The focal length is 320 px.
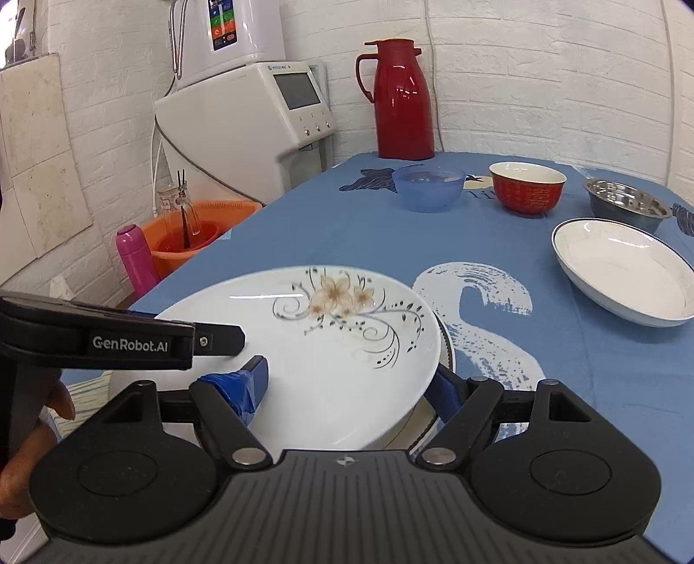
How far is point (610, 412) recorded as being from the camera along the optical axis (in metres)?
0.14

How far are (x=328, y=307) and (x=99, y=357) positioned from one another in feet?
0.42

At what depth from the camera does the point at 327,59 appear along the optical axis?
2.390ft

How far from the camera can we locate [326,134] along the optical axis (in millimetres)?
762

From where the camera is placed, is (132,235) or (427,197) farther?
(132,235)

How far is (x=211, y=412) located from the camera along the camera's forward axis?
0.232 feet

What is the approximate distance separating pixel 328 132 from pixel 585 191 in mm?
617

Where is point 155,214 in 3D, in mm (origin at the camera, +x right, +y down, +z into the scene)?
(-609, -215, 883)

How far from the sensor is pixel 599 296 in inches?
7.46

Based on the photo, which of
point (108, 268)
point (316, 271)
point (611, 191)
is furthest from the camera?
point (108, 268)

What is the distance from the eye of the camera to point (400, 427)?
111mm

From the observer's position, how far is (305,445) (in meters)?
0.13

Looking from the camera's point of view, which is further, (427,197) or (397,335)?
(427,197)

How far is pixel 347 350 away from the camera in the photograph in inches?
6.55

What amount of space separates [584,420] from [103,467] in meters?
0.11

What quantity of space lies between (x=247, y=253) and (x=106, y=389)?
0.22 m

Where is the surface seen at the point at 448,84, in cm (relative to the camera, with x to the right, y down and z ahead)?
(25.0, -48.8, 66.5)

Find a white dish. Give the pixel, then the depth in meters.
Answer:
(625, 271), 0.234 meters
